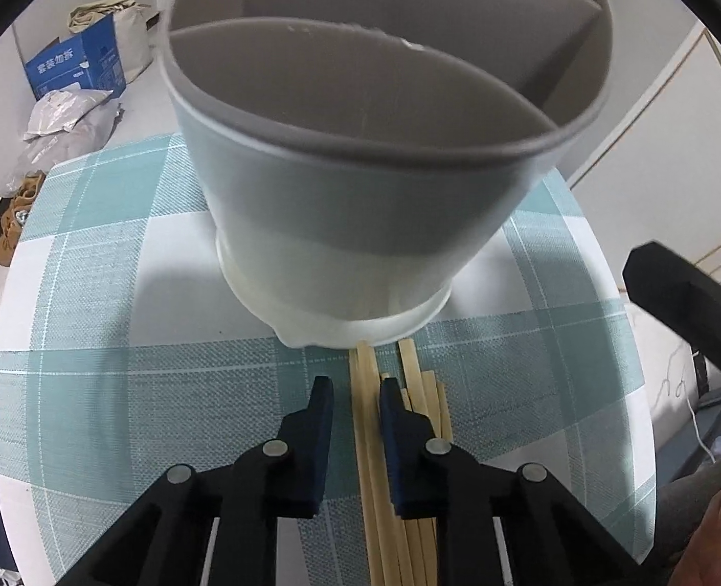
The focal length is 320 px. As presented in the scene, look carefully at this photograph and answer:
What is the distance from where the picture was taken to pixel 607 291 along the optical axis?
9.78 inches

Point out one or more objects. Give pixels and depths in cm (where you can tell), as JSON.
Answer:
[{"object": "holder", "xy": [355, 208]}, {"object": "table", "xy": [99, 321], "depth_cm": 14.0}]

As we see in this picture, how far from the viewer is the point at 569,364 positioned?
0.198m

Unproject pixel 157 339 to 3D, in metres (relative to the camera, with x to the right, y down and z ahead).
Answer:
(-0.112, 0.024, 0.147)

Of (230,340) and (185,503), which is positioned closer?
(185,503)

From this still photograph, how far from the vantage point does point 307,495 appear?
0.063m

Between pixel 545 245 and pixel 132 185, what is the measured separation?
34.4 cm

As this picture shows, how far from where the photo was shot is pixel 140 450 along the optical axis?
11.9 centimetres

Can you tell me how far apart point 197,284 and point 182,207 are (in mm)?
63

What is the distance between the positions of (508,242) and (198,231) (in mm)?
226

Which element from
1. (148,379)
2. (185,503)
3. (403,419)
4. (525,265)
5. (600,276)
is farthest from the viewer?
(600,276)

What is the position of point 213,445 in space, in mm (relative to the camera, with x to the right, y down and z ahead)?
(-73, 75, 132)

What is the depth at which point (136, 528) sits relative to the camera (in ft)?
0.139

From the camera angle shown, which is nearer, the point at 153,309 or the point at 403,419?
the point at 403,419

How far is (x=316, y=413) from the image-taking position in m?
0.097

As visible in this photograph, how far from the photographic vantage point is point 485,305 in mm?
200

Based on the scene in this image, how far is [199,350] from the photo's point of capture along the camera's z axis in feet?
0.494
